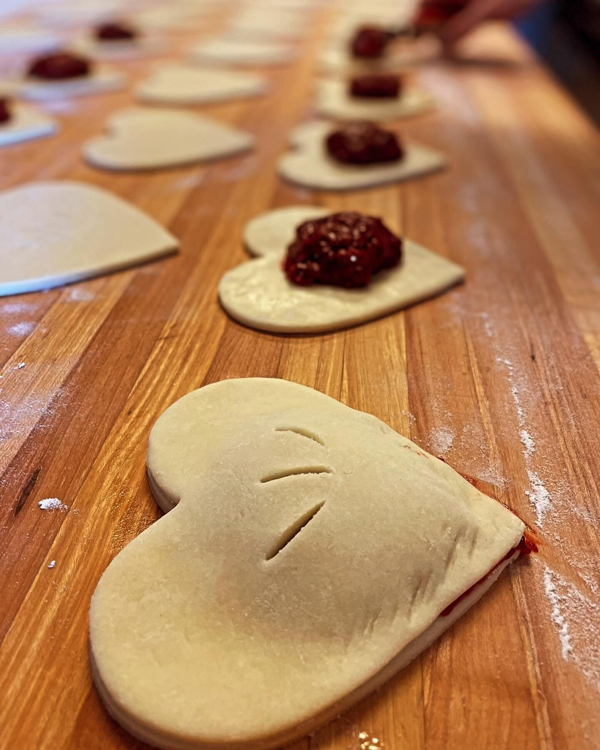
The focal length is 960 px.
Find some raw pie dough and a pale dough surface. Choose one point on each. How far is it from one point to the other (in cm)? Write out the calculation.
Raw pie dough: pixel (322, 301), depth ≈ 40.3 cm
Pale dough surface: pixel (163, 140), depth ≈ 55.9 cm
Gap across the image ≈ 13.8 cm
Depth gap = 55.9 - 40.3 = 15.6 cm
Total distance = √(gap across the image² + depth gap²) = √(13.8² + 15.6²) = 20.8 cm
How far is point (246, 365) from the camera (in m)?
0.380
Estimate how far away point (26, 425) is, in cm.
35.2
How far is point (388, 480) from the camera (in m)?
0.304
